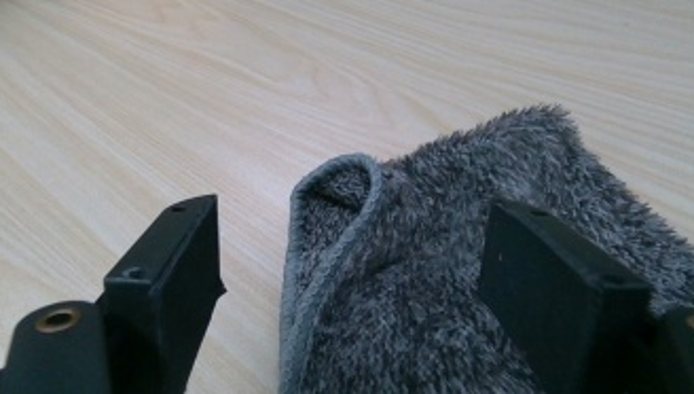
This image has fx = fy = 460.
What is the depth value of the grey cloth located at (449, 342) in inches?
approx. 4.9 inches
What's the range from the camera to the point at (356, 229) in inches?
approx. 5.7 inches
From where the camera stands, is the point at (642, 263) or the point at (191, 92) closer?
the point at (642, 263)
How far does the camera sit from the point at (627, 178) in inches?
approx. 7.9 inches
